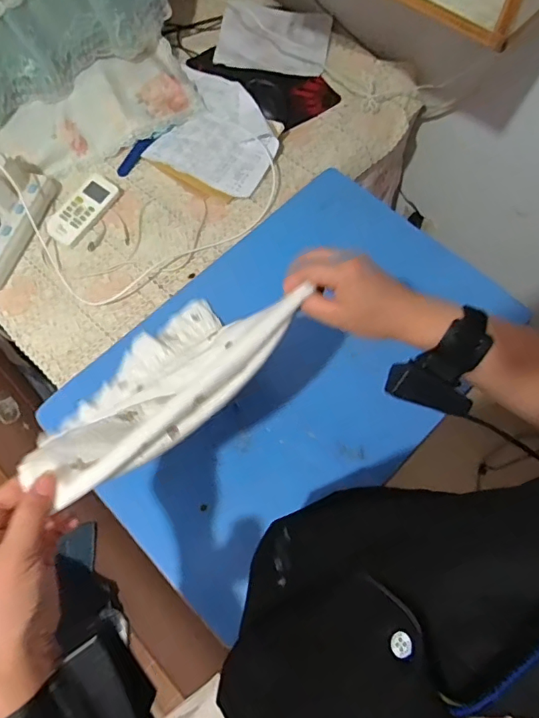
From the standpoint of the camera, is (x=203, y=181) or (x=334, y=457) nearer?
(x=334, y=457)

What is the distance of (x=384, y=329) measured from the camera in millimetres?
404

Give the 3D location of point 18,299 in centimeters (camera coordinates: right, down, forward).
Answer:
(-38.9, -9.2, 76.2)

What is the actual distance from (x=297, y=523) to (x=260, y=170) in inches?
24.30

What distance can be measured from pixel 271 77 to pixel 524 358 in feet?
2.62

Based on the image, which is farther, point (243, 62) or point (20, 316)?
point (243, 62)

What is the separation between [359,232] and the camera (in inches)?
28.39

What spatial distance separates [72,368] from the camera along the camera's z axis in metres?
0.72

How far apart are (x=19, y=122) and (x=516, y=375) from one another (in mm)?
882

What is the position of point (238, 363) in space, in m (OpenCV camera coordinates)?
(-0.025, 0.004, 0.400)

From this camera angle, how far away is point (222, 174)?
84.0 centimetres

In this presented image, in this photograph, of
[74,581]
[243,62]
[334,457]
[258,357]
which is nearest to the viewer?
[258,357]

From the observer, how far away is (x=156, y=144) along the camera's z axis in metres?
0.87

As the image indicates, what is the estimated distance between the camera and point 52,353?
72.8 cm

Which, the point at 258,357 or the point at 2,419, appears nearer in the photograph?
the point at 258,357

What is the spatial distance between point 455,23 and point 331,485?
0.54 metres

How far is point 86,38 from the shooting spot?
0.83 meters

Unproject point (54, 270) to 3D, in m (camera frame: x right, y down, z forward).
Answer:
(-0.340, -0.140, 0.776)

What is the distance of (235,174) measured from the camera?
0.83m

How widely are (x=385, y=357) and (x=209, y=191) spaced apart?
16.60 inches

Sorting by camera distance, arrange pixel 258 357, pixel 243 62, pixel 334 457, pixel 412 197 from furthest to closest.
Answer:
pixel 412 197 > pixel 243 62 > pixel 334 457 > pixel 258 357

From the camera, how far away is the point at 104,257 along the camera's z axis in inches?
30.93

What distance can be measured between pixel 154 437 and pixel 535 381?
298mm
